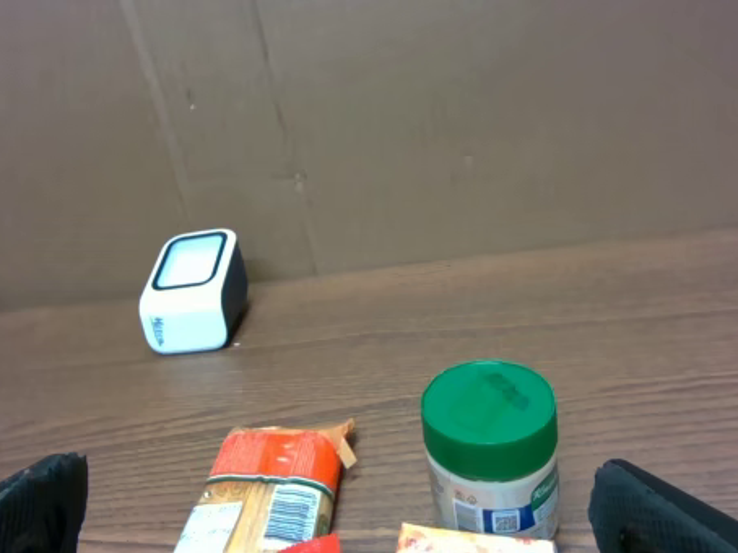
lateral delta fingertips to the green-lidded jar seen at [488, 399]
I'd say 72 mm to the right.

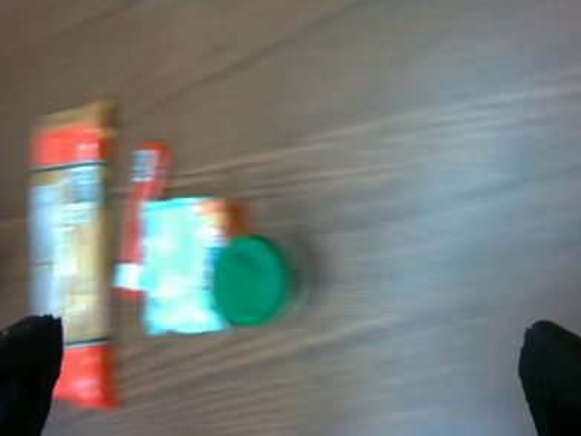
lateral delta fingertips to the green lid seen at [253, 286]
I'd say 30 mm to the left.

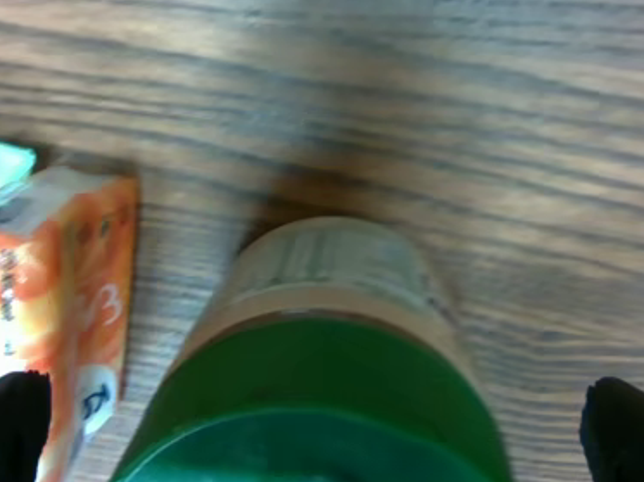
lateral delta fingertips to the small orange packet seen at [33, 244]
I'd say 55 mm to the left.

